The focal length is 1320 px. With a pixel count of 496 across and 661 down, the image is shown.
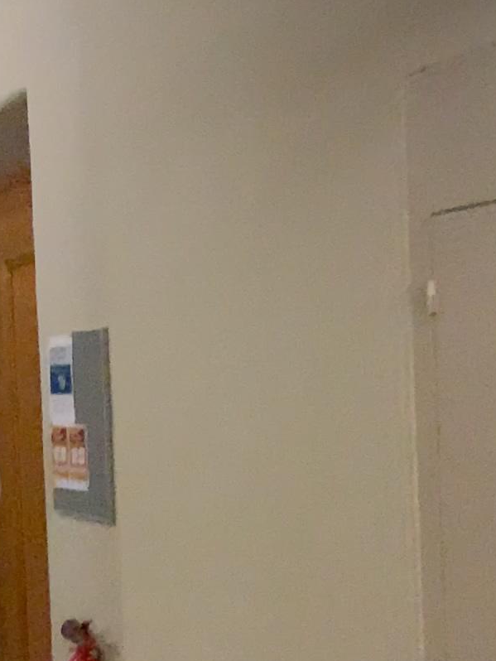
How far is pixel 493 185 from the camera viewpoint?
2.33 metres

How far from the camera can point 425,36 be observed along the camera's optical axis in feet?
8.15

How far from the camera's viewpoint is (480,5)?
2347mm

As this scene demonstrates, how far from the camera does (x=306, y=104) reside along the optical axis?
2.82 metres

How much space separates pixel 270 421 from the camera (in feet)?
9.77

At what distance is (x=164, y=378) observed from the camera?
3420 mm

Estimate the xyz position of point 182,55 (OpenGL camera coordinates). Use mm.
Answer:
(-162, 682, -3310)

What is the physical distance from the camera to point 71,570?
13.6ft

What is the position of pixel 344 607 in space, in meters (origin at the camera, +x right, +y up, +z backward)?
(0.20, -0.58, -2.73)

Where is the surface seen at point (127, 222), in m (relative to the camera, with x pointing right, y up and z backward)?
(-0.33, 0.29, -3.62)

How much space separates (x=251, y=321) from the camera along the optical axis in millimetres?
3036

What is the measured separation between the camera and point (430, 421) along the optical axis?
8.22ft
